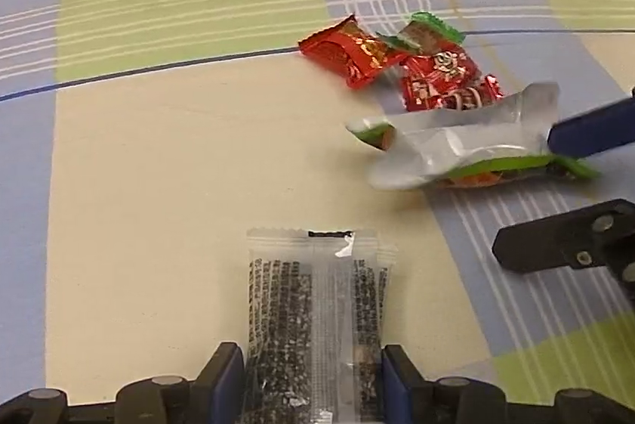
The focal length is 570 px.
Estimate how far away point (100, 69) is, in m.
0.26
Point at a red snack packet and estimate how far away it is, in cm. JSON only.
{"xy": [346, 50], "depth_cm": 25.1}
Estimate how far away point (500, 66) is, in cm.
27.6
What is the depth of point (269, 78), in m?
0.26
